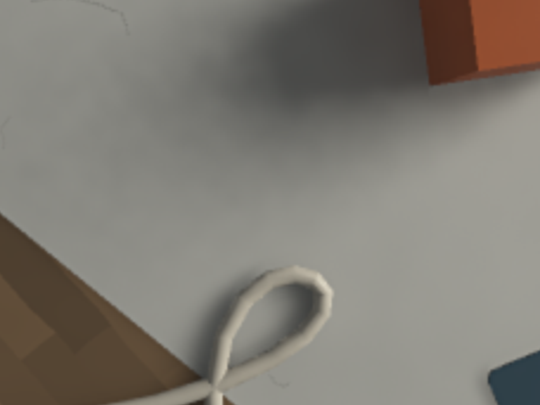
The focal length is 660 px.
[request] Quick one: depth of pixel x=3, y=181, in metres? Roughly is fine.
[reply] 0.17 metres
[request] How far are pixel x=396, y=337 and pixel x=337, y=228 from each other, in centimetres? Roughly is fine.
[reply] 3 centimetres
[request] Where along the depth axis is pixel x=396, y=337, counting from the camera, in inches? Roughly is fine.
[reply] 7 inches
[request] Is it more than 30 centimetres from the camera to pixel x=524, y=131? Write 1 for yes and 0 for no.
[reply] 0
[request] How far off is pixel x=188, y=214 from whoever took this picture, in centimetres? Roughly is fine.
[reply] 17 centimetres
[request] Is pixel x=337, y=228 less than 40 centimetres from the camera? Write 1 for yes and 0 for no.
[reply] 1
